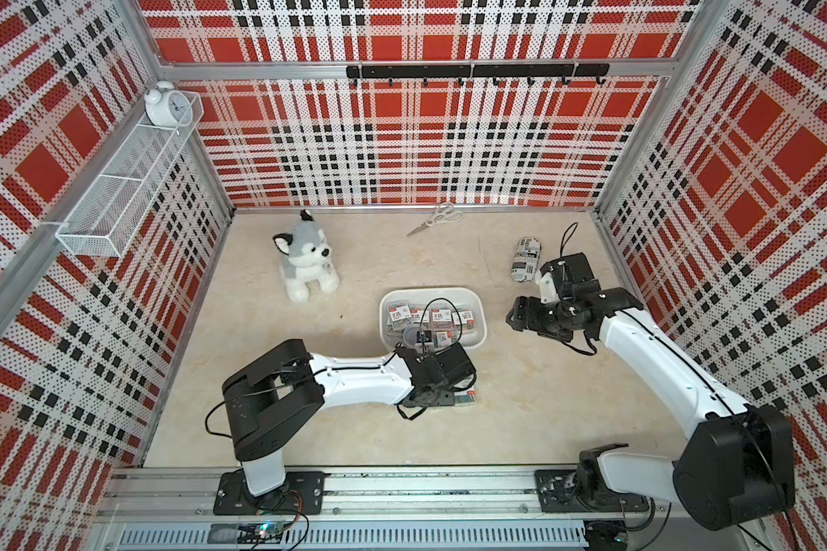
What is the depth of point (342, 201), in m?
1.29
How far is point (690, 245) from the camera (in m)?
0.91
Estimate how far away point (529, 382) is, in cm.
90.3
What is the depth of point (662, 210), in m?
1.01
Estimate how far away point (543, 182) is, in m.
1.23
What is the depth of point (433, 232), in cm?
118.1
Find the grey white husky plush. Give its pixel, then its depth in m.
(305, 262), 0.917 m
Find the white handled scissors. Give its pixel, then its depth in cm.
(445, 211), 122.6 cm
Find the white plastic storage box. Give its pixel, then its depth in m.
(453, 316), 0.969 m
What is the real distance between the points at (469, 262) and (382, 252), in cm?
24.8
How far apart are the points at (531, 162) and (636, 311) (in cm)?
70.2
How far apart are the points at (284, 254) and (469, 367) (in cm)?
48.5
